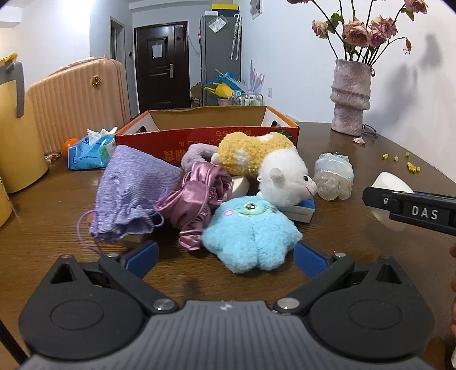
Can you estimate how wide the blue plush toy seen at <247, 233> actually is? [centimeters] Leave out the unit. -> 8.1
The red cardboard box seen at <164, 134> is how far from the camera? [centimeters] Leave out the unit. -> 33.3
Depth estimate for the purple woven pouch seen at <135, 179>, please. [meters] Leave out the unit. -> 0.200
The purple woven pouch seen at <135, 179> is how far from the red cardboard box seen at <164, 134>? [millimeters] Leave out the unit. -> 157
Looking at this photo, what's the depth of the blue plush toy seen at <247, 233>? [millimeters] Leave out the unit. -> 185
